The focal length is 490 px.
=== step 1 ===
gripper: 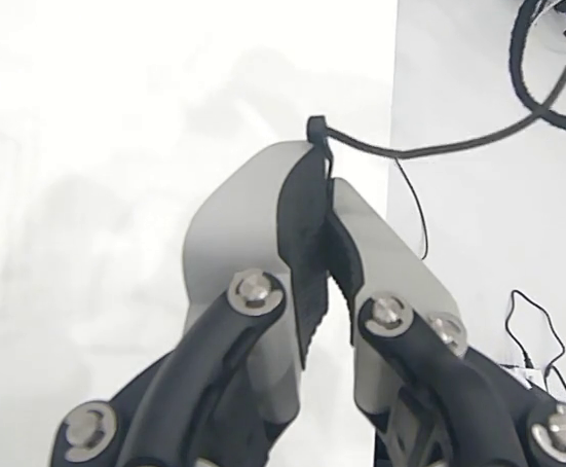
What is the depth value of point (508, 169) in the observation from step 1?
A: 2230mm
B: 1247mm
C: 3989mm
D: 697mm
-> A
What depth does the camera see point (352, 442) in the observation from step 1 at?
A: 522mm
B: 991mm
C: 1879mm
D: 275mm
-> D
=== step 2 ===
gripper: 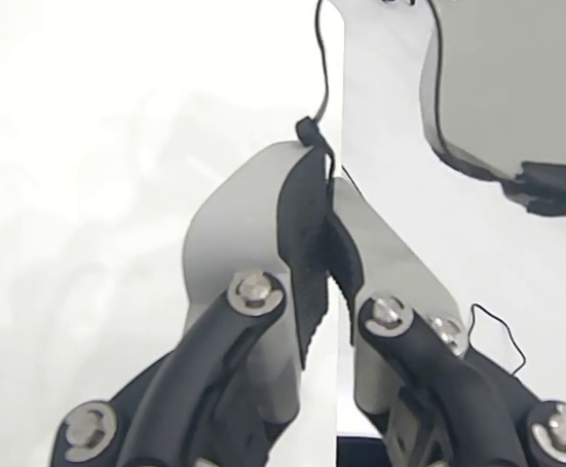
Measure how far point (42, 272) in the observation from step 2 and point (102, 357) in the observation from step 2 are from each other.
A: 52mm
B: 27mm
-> A
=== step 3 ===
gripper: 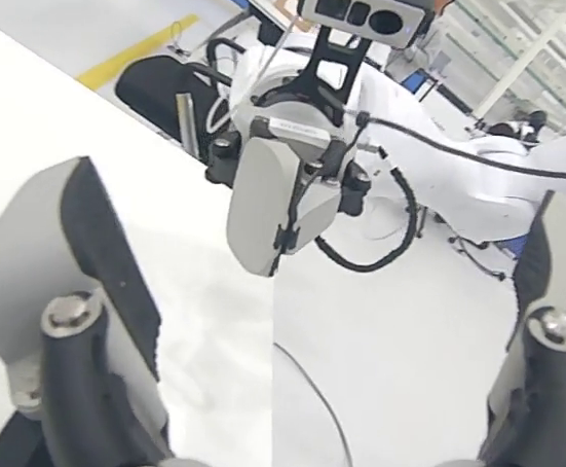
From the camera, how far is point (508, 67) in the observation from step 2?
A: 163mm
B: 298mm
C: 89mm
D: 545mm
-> C
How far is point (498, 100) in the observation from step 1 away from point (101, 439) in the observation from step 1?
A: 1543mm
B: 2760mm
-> B
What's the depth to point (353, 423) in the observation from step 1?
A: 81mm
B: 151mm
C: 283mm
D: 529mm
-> C
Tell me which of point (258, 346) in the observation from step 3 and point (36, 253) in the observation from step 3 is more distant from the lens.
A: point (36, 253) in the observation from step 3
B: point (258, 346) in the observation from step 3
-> B
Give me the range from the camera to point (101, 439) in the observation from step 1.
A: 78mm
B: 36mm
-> A
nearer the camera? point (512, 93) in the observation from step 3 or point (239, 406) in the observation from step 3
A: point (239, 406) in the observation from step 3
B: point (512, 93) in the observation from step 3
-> A
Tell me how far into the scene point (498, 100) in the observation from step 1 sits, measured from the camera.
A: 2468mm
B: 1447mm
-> A
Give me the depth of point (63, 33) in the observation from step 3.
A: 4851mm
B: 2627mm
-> B
